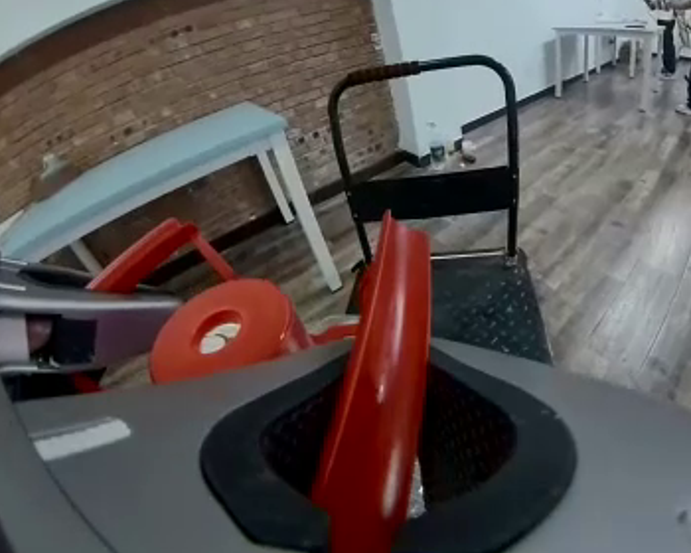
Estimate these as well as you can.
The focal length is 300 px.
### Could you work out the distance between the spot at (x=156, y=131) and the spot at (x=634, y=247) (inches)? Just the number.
87.1

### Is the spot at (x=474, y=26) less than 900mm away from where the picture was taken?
nope

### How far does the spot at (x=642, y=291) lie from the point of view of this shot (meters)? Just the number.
0.758

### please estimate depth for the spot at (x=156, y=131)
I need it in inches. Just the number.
48.1

